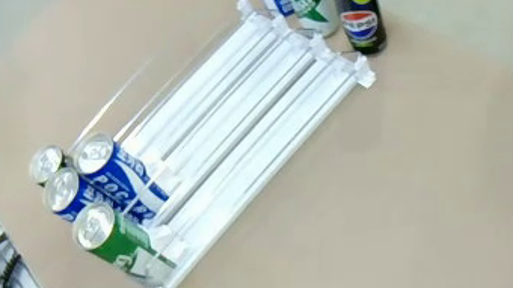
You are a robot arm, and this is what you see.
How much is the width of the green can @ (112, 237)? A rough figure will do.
About 5 centimeters
